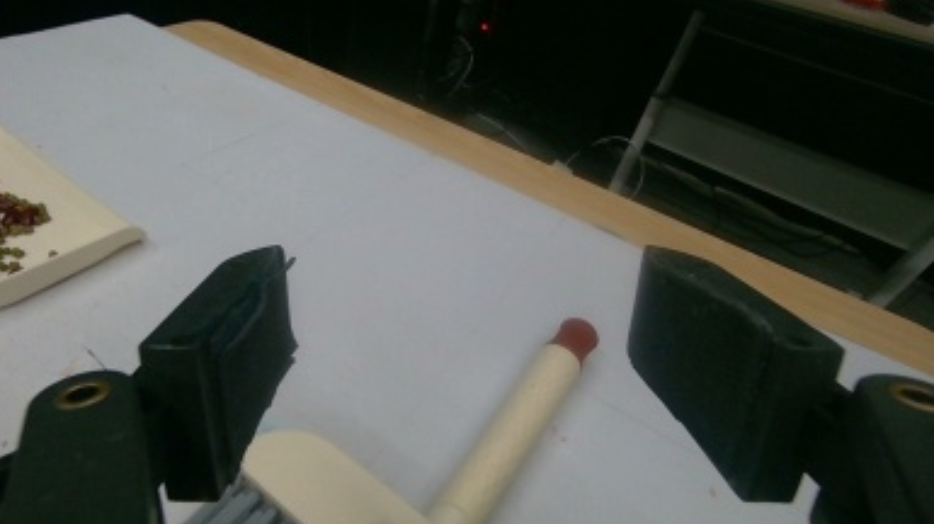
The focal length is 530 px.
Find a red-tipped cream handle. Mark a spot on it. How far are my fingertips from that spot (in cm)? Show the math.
Where the fingertips would meet: pixel (460, 294), depth ≈ 11.2 cm
Red-tipped cream handle: pixel (513, 435), depth ≈ 23.5 cm
Ahead = object depth - fingertip depth = 23.5 - 11.2 = 12.3 cm
Right of the fingertips ≈ 3.3 cm
Down from the fingertips ≈ 7.0 cm
Distance = sqrt(ahead^2 + right^2 + down^2) = sqrt(12.3^2 + 3.3^2 + 7.0^2) = 14.5 cm
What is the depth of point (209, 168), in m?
0.38
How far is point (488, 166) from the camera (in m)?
0.47
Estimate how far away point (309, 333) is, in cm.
28.0
